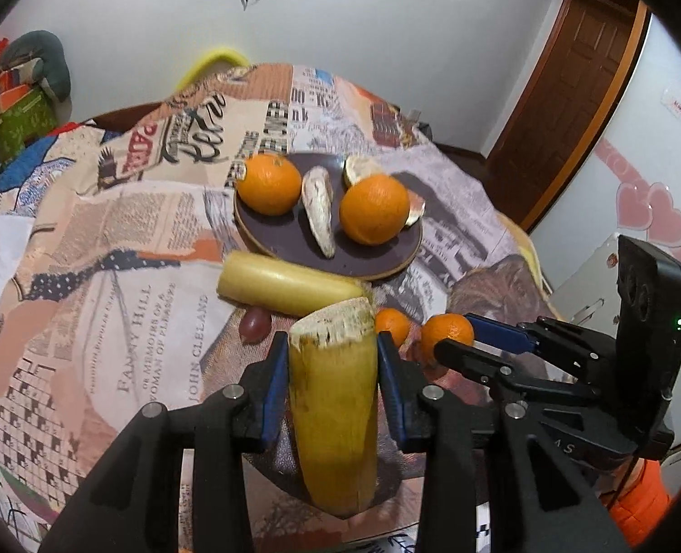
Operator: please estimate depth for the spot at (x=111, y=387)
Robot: approx. 4.8 in
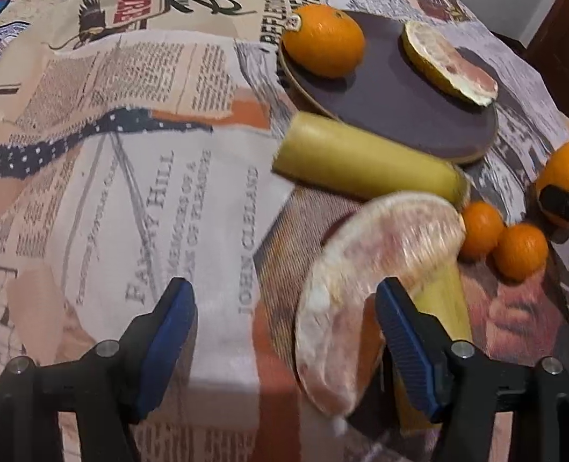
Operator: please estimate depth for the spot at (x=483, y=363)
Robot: approx. 2.6 in
